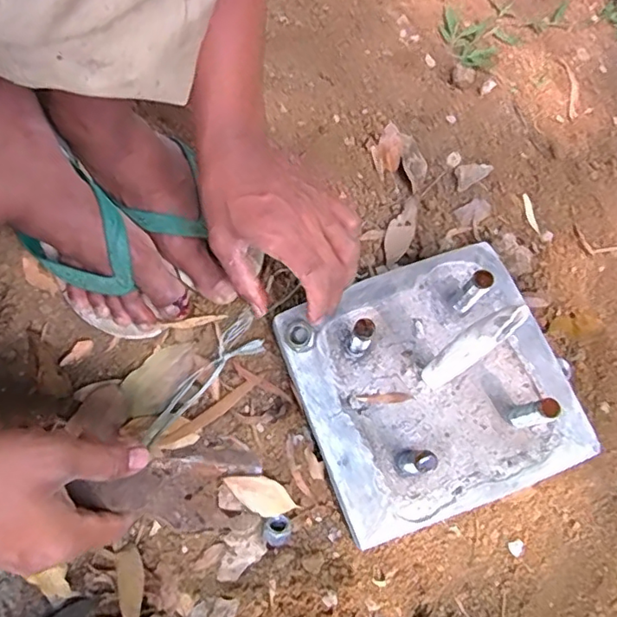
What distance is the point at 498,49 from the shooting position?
2.148 feet

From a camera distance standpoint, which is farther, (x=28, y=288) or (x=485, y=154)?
(x=485, y=154)

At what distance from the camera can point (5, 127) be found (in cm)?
39.8

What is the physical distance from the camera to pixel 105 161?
0.47 meters

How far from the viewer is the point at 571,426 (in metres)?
0.44

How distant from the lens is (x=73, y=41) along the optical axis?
10.23 inches

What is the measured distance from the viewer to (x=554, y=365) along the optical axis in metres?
0.46

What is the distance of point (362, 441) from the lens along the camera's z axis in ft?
1.42

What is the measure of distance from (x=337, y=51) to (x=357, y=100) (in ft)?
0.22

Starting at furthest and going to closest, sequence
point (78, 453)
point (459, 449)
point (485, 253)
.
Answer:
point (485, 253) > point (459, 449) > point (78, 453)

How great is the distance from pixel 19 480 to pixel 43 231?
0.665ft

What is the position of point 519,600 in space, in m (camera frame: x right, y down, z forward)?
(0.182, 0.251, 0.479)

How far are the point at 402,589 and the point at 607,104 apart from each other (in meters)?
0.59

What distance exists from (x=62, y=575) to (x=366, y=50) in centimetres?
58.9

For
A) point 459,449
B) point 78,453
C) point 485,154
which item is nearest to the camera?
point 78,453

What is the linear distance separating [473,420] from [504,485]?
52 mm

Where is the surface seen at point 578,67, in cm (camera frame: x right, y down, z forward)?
(33.4, -29.8, 68.4)

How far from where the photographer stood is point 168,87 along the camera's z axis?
0.31 m

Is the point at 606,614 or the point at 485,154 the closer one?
the point at 606,614

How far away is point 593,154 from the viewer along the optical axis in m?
0.63

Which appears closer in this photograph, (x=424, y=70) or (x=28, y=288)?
(x=28, y=288)

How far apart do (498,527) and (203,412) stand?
27.7 cm

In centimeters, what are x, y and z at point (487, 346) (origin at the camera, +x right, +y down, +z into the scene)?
(9.9, 2.1, 30.8)
